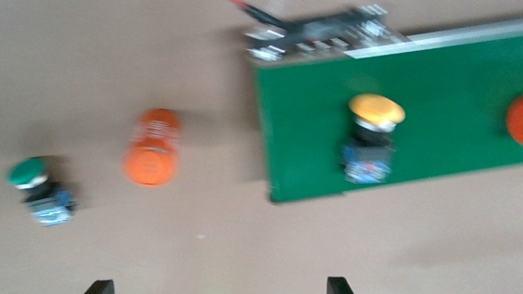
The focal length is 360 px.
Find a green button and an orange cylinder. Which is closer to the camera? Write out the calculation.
Green button: at (33, 167), depth ≈ 38.7 cm
Orange cylinder: at (151, 156), depth ≈ 32.2 cm
Compare the depths: 32.2 < 38.7
Answer: orange cylinder
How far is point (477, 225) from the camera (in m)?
0.533
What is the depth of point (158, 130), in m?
0.345
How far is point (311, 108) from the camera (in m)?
0.322
